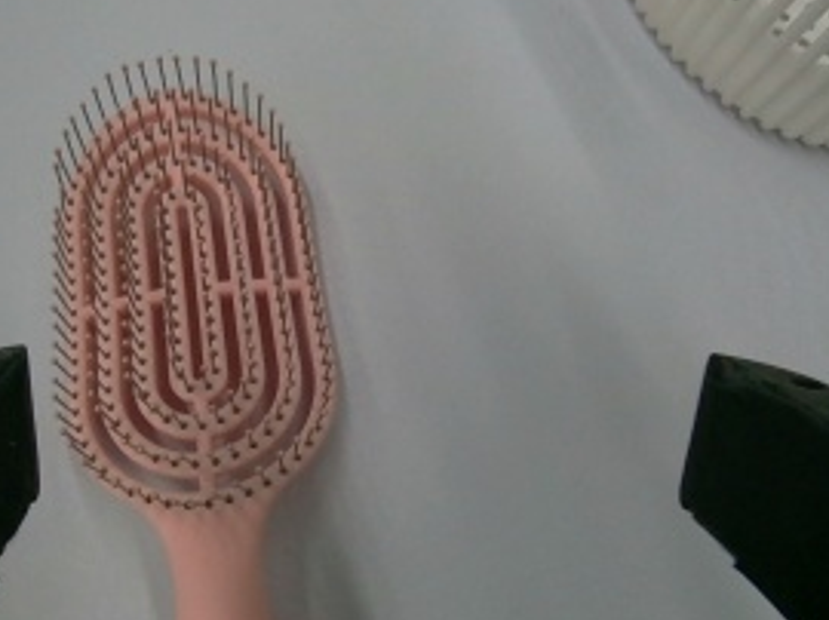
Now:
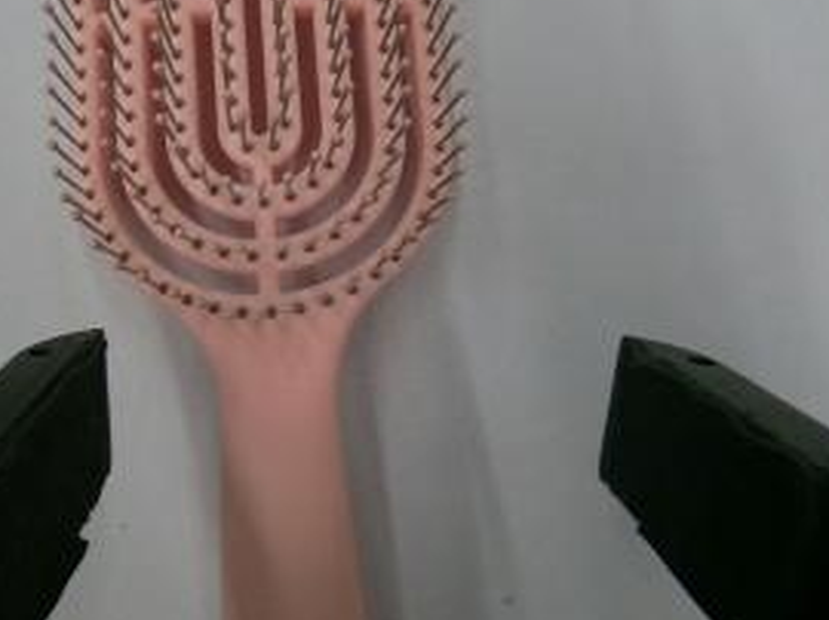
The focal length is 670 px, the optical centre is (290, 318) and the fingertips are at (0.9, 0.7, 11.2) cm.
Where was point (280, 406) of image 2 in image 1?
[216, 575]
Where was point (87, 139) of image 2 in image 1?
[78, 390]
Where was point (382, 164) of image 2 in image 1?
[284, 391]
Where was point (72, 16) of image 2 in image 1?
[69, 309]
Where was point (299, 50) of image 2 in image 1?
[224, 321]
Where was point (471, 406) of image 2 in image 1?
[376, 571]
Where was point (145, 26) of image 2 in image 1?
[118, 313]
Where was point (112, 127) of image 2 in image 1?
[95, 382]
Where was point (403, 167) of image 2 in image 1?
[301, 394]
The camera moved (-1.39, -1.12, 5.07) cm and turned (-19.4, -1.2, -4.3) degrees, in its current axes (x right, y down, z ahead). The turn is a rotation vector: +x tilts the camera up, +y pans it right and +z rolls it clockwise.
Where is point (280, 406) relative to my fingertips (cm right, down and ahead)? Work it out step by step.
Same point in image 1: (216, 575)
Lens distortion: small
With the camera's turn undone = (216, 575) rotated by (19.4, 1.2, 4.3) degrees = (225, 331)
Shift in y = 331 - 406 = -75 px
Pixels from centre = 331 - 318 = 13 px
Depth = (focal length * move down - pixels from centre * move ahead) / shift = (670 * (-1.12) - 13 * 5.07) / (-75) = (-750.4 - 65.91) / (-75) = -816.31 / (-75) = 10.9 cm
Right of the camera = (x - centre x) * depth / focal length = (280 - 290) * 10.9 / 670 = -0.2 cm
Down from the camera = (y - centre y) * depth / focal length = (406 - 318) * 10.9 / 670 = 1.4 cm
From the fingertips = (right, down, depth) - fingertips = (-0.2, 1.4, 10.9) - (0.9, 0.7, 11.2) = (-1.1, 0.7, -0.3) cm
Between the fingers? yes
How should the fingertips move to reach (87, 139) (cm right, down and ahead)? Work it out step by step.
Same point in image 1: (78, 390)
Lens distortion: small
With the camera's turn undone = (78, 390) rotated by (19.4, 1.2, 4.3) degrees = (92, 144)
Shift in x = 92 - 87 = 5 px, too small to triangulate
Depth: about 12.4 cm
Right of the camera = (x - centre x) * depth / focal length = (87 - 290) * 12.4 / 670 = -3.8 cm
Down from the camera = (y - centre y) * depth / focal length = (139 - 318) * 12.4 / 670 = -3.3 cm
From the fingertips = (right, down, depth) - fingertips = (-3.8, -3.3, 12.4) - (0.9, 0.7, 11.2) = (-4.7, -4.0, 1.2) cm
Between the fingers? no
